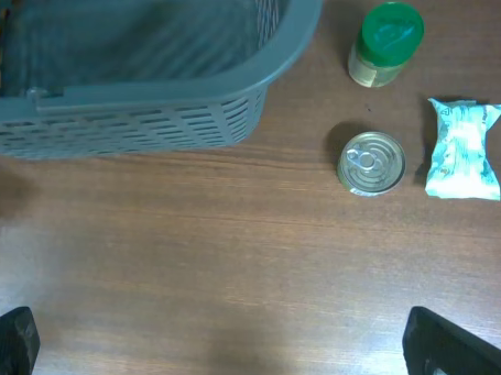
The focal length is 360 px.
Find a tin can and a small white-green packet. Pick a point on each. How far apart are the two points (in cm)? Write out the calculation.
Tin can: pixel (371, 163), depth ≈ 43.0 cm
Small white-green packet: pixel (465, 149), depth ≈ 41.8 cm
Offset across the image ≈ 10.8 cm
Depth offset = 43.0 − 41.8 = 1.2 cm
Distance = √(offset across the image² + depth offset²) = √(10.8² + 1.2²) = 10.9 cm
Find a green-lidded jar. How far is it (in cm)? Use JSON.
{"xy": [388, 43], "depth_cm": 39.1}
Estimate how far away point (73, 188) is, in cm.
51.0
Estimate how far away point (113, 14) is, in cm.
50.7
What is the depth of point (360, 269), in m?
0.446
